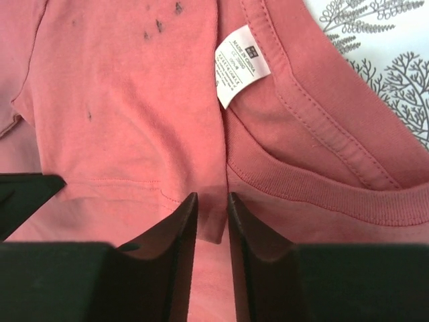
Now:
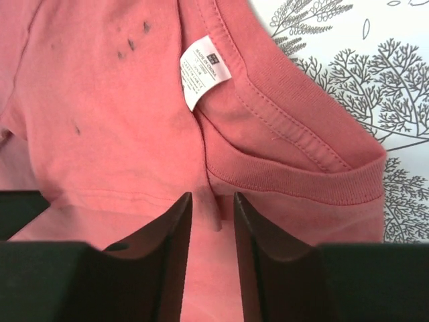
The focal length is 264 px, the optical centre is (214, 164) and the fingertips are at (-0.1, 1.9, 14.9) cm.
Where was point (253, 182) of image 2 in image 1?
[284, 191]
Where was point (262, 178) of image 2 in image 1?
[294, 187]
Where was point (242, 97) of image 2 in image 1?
[285, 98]
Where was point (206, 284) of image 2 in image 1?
[221, 289]
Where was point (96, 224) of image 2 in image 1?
[107, 218]
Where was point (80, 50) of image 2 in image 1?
[99, 26]
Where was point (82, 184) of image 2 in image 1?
[93, 175]
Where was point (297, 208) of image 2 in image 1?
[331, 223]
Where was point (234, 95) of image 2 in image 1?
[274, 94]
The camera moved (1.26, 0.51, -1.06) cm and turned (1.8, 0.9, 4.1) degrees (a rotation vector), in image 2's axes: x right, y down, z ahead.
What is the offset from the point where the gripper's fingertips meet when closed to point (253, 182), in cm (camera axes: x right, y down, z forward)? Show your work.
Match in image 1: (284, 191)
Lens distortion: small
With the camera's turn undone = (284, 191) rotated by (-1.8, -0.9, -4.1) degrees = (282, 194)
Parallax in x = 282 - 253 = 29 px
Pixels from centre = 282 - 214 = 68 px
Depth = (focal length * move right - pixels from centre * move ahead) / parallax = (264 * 1.26 - 68 * (-1.06)) / 29 = (332.64 - (-72.08)) / 29 = 404.72 / 29 = 14.0 cm
Right of the camera = (x - centre x) * depth / focal length = (253 - 214) * 14.0 / 264 = 2.1 cm
Down from the camera = (y - centre y) * depth / focal length = (182 - 164) * 14.0 / 264 = 1.0 cm
From the fingertips = (right, down, depth) - fingertips = (2.1, 1.0, 14.0) - (-0.1, 1.9, 14.9) = (2.2, -0.9, -0.9) cm
Would the fingertips close on that exact spot? maybe
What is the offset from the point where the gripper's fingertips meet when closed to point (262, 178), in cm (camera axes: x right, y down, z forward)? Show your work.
Match in image 1: (294, 187)
Lens distortion: small
With the camera's turn undone = (294, 187) rotated by (-1.8, -0.9, -4.1) degrees = (291, 190)
Parallax in x = 291 - 262 = 29 px
Pixels from centre = 291 - 214 = 77 px
Depth = (focal length * move right - pixels from centre * move ahead) / parallax = (264 * 1.26 - 77 * (-1.06)) / 29 = (332.64 - (-81.62)) / 29 = 414.26 / 29 = 14.3 cm
Right of the camera = (x - centre x) * depth / focal length = (262 - 214) * 14.3 / 264 = 2.6 cm
Down from the camera = (y - centre y) * depth / focal length = (178 - 164) * 14.3 / 264 = 0.8 cm
From the fingertips = (right, down, depth) - fingertips = (2.6, 0.8, 14.3) - (-0.1, 1.9, 14.9) = (2.7, -1.1, -0.6) cm
Would the fingertips close on that exact spot? maybe
